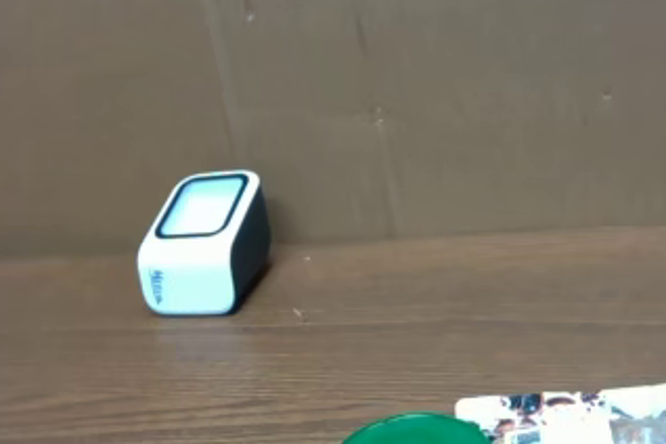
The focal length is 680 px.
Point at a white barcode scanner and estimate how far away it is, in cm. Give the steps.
Location: (206, 243)
Edge pixels: (140, 245), (268, 240)
Span in pixels = √((268 − 140)² + (245 − 240)²) = 128 px
Physical span ≈ 11.4 cm
Depth = focal length × physical span ÷ span in pixels = 680 × 11.4 ÷ 128 = 60.6 cm
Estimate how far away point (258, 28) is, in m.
0.61
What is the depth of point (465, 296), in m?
0.53
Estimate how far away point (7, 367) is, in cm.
56.3
